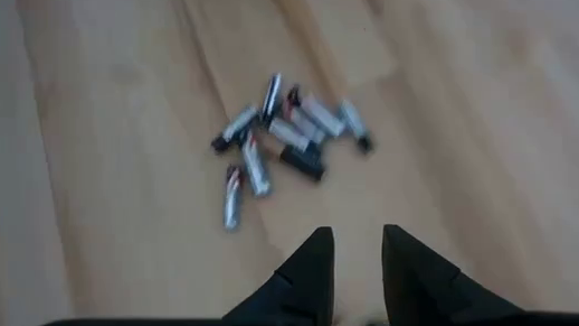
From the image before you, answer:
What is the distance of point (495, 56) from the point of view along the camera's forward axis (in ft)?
0.891

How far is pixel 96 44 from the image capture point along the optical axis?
0.315 meters

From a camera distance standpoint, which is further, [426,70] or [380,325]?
[426,70]

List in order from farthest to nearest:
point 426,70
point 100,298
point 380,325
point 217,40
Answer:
point 217,40 > point 426,70 > point 100,298 > point 380,325

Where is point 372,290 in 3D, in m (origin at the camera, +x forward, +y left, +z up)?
(0.227, -0.053, -0.082)

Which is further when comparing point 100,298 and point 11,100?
point 11,100

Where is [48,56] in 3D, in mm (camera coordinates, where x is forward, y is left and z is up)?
(316, 198, 87)

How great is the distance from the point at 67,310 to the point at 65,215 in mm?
65

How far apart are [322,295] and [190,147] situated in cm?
22.4

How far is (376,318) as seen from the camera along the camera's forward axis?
8.72 inches

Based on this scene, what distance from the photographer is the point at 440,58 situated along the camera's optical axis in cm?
27.6

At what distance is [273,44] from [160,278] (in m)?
0.193

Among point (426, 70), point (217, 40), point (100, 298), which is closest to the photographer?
point (100, 298)

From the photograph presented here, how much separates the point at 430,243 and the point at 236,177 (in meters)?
0.138

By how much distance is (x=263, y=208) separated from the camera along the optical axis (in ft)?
0.831

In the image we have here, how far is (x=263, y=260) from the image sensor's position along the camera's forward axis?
0.242 m

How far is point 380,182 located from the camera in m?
0.250

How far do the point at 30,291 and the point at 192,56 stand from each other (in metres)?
0.203

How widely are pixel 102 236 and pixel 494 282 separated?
265mm

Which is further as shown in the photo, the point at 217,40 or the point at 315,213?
the point at 217,40

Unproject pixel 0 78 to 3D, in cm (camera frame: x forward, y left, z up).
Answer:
(31.4, 23.4, 6.8)

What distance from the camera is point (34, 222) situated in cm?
26.9

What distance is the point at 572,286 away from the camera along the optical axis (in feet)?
0.701
